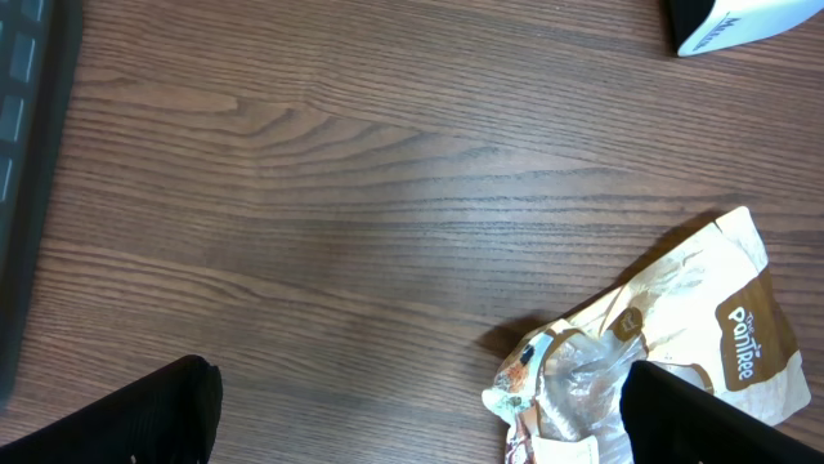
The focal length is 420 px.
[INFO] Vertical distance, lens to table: 11.7 inches.
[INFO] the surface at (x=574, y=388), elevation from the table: 1.6 inches.
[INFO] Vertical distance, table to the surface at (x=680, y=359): 1.3 inches.
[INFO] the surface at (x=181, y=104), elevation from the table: 0.0 inches.
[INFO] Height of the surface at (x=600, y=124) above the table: 0.0 inches.
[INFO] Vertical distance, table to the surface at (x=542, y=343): 1.4 inches.
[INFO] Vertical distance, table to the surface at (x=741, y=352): 1.0 inches.
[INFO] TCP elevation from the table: 8.0 inches.
